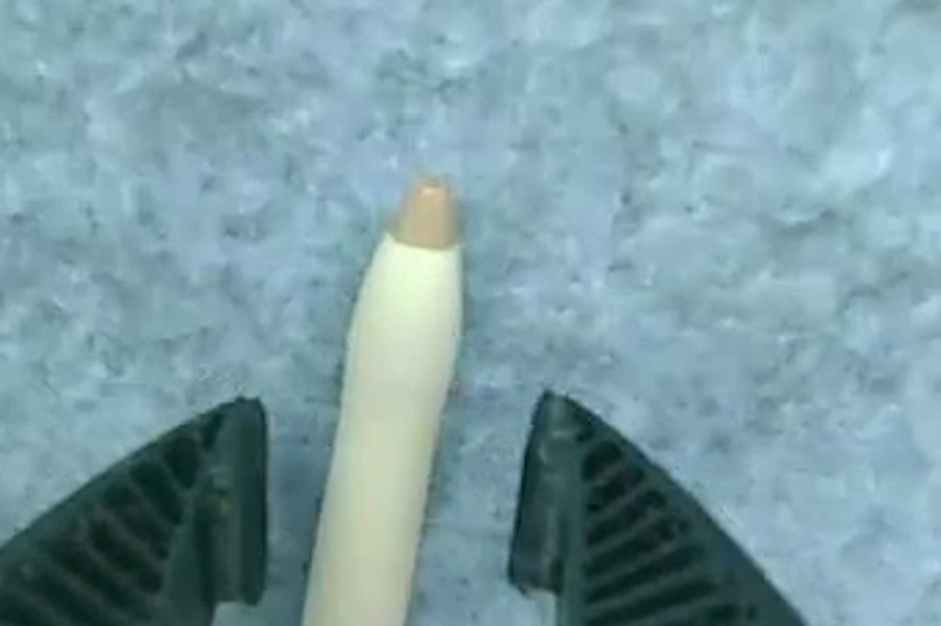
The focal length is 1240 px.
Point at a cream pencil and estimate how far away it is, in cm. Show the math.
Position in the image: (379, 426)
Endpoints: (320, 517), (421, 534)
Apparent size = √((421 − 320)² + (534 − 517)²) = 102 px
Real size ≈ 1.1 cm
Depth = focal length × real size ÷ apparent size = 1240 × 1.1 ÷ 102 = 13.4 cm
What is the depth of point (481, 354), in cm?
13.1
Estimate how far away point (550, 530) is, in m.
0.108
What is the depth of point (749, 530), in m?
0.137
